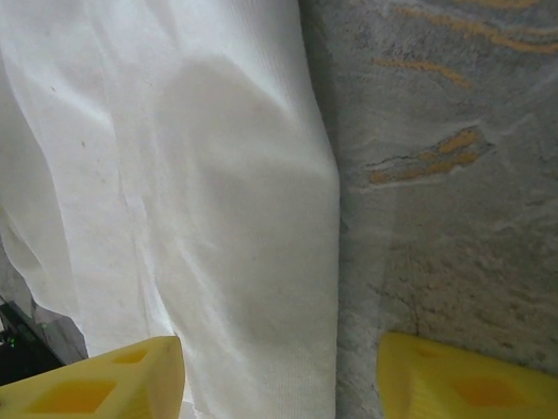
Looking at this photo, what's the depth of the spot at (36, 307)?
A) 62.8 cm
B) 20.7 cm
C) 36.0 cm
D) 11.9 cm
C

Which one is more in the foreground, the spot at (98, 287) or the spot at (168, 289)?
A) the spot at (98, 287)
B) the spot at (168, 289)
B

What's the depth of the spot at (370, 253) in this frame?
A) 8.8 cm
B) 16.2 cm
C) 2.6 cm
D) 4.7 cm
A

Identify whichever of the spot at (194, 85) and the spot at (519, 236) lies farther from the camera.
A) the spot at (194, 85)
B) the spot at (519, 236)
A

Give me the depth of the spot at (21, 92).
A) 24.9 cm
B) 16.9 cm
B

